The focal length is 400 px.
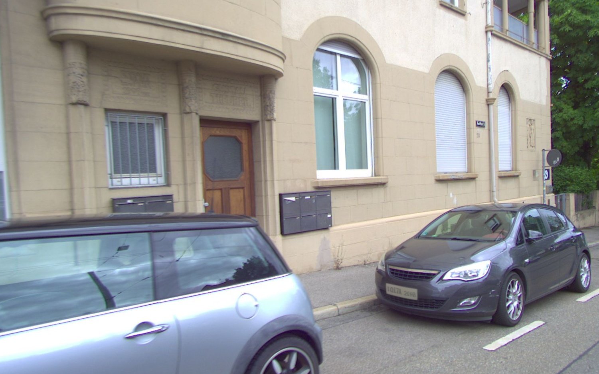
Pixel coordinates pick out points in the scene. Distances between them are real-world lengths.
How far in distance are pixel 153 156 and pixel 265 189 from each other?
1.82 meters

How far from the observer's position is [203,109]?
5918 millimetres

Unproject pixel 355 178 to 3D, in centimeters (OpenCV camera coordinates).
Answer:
(112, -16, 783)

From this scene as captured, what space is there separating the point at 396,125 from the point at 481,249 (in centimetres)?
458

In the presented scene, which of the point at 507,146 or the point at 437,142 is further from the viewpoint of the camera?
the point at 507,146

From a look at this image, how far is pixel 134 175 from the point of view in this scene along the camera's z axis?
552cm

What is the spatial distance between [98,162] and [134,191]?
0.55 meters

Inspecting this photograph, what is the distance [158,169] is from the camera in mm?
5723

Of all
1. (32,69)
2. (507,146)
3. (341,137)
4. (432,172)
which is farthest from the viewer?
(507,146)

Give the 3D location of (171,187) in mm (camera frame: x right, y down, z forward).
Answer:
(-1792, 14, 5617)

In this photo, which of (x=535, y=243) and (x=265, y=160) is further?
(x=265, y=160)

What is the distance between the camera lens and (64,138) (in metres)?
4.80

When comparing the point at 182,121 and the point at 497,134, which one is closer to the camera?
the point at 182,121

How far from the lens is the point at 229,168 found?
7.45m

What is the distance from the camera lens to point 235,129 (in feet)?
21.6

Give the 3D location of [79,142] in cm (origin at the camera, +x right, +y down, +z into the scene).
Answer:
(-262, -51, 481)

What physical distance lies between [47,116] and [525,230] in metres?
6.12

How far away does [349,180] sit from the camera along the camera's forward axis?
773 cm

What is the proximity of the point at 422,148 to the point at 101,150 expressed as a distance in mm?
6965

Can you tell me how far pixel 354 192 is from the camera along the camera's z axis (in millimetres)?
7963

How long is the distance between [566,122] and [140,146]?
59.2 ft

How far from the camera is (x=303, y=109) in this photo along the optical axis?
7.13m

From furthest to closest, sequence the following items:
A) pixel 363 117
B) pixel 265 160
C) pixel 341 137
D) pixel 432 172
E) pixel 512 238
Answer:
pixel 432 172 > pixel 363 117 > pixel 341 137 > pixel 265 160 > pixel 512 238
